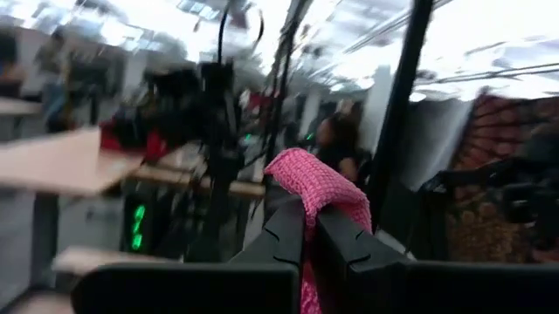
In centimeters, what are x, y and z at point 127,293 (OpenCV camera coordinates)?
(-1.9, 1.7, 3.4)

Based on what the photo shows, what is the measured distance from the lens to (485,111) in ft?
8.51

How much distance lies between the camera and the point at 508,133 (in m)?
2.35

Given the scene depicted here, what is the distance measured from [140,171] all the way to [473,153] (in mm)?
2777

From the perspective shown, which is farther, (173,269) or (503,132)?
(503,132)

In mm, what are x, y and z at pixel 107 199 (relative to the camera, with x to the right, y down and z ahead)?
(-835, 193, 1349)

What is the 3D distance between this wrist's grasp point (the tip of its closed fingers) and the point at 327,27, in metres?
4.68

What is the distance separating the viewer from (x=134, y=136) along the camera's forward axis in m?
0.36

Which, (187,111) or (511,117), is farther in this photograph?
(511,117)

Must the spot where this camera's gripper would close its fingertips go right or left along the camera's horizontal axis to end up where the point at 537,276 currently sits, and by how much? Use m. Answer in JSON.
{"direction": "right", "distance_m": 0.022}

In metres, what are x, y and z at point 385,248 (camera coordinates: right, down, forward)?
(0.024, 0.021, 0.065)

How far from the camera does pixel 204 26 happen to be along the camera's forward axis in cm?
449.6

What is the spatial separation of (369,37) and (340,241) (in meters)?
4.76

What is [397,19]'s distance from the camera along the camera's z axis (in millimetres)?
4093

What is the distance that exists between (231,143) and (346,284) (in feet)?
1.12

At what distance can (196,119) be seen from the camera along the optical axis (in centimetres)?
37.1

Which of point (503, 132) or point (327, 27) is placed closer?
point (503, 132)

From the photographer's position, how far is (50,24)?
394.0 centimetres

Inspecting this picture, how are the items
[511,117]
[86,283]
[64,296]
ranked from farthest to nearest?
[511,117]
[64,296]
[86,283]

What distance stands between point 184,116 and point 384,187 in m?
0.48

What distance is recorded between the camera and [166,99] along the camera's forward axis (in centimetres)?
38.4

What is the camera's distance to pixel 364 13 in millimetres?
4172

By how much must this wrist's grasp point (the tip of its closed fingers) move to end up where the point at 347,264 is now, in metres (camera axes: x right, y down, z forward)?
(0.004, 0.004, -0.049)

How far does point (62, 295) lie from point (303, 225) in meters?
0.84

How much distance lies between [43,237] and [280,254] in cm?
203.7

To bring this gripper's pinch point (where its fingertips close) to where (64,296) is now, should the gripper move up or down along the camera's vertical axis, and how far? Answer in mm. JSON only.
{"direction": "down", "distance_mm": 305}

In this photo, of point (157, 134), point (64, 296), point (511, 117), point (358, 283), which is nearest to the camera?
point (358, 283)
